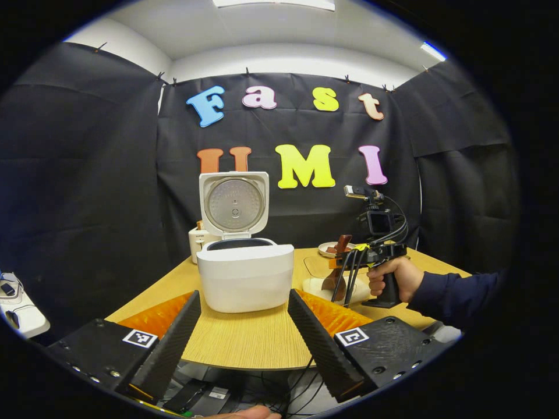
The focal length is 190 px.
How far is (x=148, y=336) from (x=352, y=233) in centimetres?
115.5

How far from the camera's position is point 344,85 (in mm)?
1024

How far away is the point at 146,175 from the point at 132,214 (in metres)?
0.26

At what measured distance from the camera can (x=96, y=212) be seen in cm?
54.4

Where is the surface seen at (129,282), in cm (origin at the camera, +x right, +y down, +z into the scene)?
(-77.6, 44.9, 66.7)

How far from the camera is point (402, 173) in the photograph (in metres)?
1.07

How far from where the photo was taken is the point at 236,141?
995 millimetres

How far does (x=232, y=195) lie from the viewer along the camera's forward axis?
568 millimetres

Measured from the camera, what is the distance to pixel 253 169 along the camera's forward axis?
1.02 metres

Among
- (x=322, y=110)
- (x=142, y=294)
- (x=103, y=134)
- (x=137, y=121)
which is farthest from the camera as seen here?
(x=322, y=110)

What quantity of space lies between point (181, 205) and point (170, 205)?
80 mm

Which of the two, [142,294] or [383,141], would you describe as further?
[383,141]

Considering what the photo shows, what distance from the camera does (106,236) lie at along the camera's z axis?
23.01 inches

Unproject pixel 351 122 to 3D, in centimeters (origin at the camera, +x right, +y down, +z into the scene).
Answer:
(50.5, -65.2, 105.0)

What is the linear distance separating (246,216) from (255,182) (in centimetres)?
12.8

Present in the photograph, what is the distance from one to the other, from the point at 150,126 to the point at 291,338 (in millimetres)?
1270

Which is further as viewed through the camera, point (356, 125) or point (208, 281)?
point (356, 125)

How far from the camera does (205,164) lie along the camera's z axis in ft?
3.17

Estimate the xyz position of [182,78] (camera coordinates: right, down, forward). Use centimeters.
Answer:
(-64.3, -110.8, 87.6)

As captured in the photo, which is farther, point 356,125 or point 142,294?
point 356,125

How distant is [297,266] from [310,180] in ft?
1.94

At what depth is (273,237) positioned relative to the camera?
1037 mm

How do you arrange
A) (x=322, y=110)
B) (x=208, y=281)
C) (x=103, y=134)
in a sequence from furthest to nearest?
(x=322, y=110)
(x=103, y=134)
(x=208, y=281)
